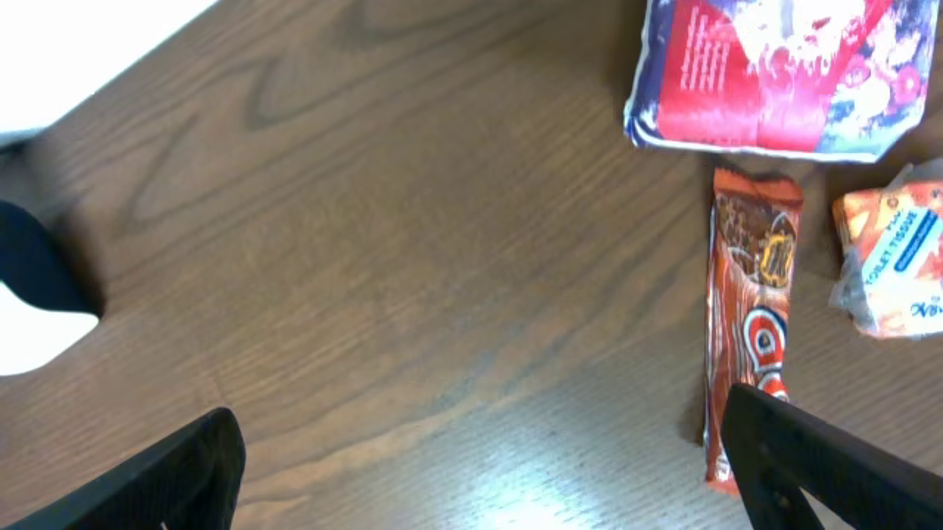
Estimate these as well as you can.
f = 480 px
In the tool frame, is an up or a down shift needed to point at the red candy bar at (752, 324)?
Down.
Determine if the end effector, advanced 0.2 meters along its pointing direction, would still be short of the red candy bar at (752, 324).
No.
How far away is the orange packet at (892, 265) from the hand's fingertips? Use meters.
0.254 meters.
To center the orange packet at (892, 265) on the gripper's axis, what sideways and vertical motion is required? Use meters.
Right 0.209 meters, then down 0.027 meters.
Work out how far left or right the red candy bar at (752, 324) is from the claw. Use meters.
Right 0.155 meters.
